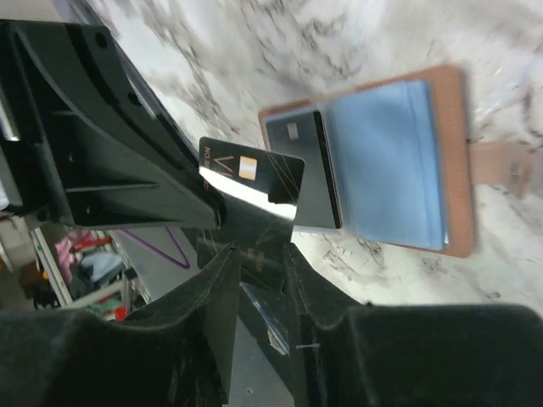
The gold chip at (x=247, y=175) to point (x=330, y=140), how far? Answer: Roughly 8.2 cm
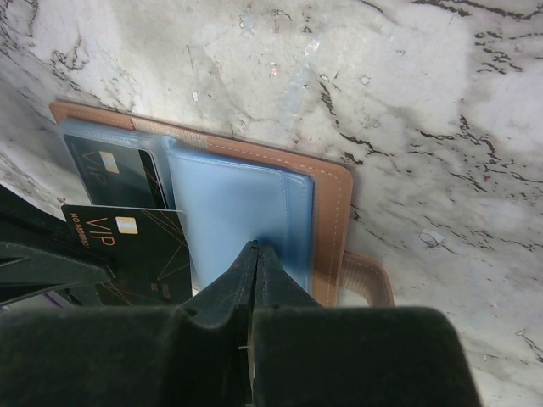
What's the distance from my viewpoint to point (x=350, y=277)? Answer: Roughly 14.0 cm
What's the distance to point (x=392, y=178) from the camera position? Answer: Roughly 10.7 cm
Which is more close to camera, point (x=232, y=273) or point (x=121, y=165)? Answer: Point (x=232, y=273)
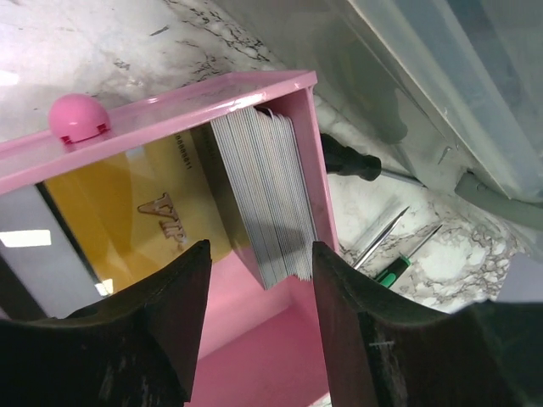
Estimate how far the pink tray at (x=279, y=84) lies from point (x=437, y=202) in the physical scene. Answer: Roughly 24.2 cm
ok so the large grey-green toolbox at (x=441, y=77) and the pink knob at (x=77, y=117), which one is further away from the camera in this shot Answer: The pink knob
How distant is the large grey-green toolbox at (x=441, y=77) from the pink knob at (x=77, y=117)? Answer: Roughly 10.9 cm
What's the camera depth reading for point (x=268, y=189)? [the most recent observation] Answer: Roughly 13.5 cm
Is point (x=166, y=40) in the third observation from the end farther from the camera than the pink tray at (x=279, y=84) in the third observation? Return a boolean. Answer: True
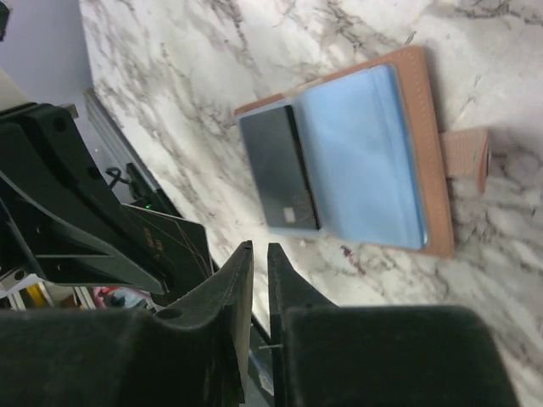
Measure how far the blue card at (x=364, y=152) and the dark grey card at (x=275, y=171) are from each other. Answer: Roughly 7.5 cm
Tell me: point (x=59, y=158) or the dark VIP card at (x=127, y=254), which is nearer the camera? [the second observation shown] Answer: The dark VIP card at (x=127, y=254)
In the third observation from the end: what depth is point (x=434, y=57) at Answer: Roughly 8.2 cm
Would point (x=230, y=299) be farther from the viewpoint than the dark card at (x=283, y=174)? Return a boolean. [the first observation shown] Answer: False
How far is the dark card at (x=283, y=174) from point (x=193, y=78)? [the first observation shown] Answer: Roughly 23.4 cm
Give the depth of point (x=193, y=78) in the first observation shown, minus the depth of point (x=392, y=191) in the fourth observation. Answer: 16.8 cm
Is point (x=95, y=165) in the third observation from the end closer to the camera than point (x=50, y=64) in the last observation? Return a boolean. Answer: True
